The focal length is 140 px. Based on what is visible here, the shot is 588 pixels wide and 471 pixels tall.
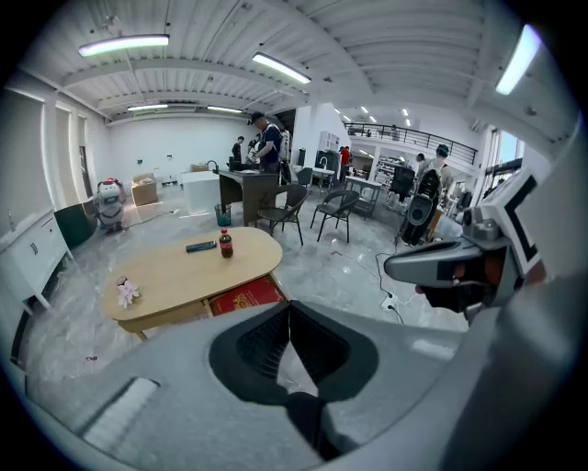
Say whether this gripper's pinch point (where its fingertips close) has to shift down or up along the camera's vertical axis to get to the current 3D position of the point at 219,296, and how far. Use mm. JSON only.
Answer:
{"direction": "down", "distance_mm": 229}

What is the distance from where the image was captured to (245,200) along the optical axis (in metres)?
1.493

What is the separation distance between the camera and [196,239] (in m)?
0.789

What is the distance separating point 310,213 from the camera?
271.5 centimetres

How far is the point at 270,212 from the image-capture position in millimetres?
1495

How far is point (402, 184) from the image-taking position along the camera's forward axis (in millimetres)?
2557

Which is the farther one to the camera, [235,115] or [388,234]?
[235,115]

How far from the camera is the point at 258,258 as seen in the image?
72.5 cm

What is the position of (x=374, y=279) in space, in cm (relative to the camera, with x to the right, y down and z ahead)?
(87.6, 48.2, 129.2)

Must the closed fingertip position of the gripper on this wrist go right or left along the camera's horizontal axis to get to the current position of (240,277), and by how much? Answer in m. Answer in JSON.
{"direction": "left", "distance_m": 0.240}

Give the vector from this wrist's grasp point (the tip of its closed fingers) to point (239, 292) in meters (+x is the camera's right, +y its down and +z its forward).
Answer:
(-0.246, 0.222, 0.480)

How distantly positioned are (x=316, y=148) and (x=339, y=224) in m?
2.820

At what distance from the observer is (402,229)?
2.079 metres

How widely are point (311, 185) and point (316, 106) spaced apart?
233.7cm

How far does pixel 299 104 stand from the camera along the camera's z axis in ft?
10.822

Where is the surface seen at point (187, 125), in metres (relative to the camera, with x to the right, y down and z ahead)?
(-3.576, -3.752, 3.413)

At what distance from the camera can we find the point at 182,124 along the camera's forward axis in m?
3.274

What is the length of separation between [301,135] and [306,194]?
3.921m

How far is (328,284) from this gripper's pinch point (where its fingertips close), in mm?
1210

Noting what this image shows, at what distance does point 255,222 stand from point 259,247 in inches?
34.57

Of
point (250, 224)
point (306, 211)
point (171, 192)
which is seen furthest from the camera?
point (171, 192)

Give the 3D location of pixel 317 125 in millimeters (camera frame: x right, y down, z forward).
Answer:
(783, -3191, 3462)

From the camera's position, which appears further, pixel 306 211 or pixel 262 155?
pixel 306 211

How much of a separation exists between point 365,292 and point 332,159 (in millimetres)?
3600

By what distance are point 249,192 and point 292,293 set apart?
3.723 ft

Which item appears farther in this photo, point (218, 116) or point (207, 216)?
point (218, 116)

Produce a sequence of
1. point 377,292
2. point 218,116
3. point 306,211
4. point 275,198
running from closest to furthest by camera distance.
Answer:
point 377,292 → point 275,198 → point 306,211 → point 218,116
